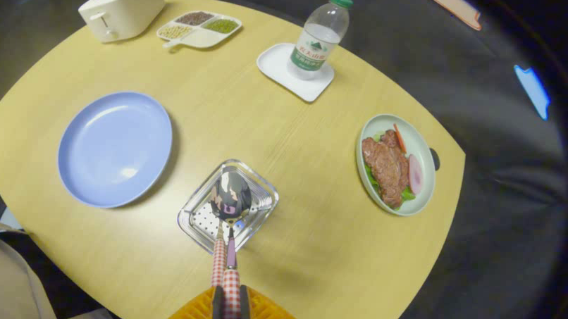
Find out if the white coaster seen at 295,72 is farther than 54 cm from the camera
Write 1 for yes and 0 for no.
0
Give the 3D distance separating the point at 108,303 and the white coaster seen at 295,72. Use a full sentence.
Going straight from the point at 108,303 to the white coaster seen at 295,72 covers 58.8 cm.
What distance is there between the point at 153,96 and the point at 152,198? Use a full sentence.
The Euclidean distance from the point at 153,96 to the point at 152,198 measures 21.4 cm.
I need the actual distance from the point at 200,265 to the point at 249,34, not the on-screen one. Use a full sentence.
Measured in 3D, the distance from the point at 200,265 to the point at 249,34 is 54.9 cm.
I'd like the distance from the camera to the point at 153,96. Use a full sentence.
From the viewpoint of this photo, the point at 153,96 is 35.7 cm away.
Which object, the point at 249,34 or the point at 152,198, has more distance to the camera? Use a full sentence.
Of the pair the point at 249,34 and the point at 152,198, the one farther out is the point at 249,34.
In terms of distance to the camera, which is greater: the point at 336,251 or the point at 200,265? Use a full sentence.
Ranking the point at 336,251 and the point at 200,265 by depth, the farther comes out as the point at 336,251.
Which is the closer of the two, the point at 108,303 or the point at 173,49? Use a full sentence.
Of the point at 108,303 and the point at 173,49, the shallower in depth is the point at 108,303.
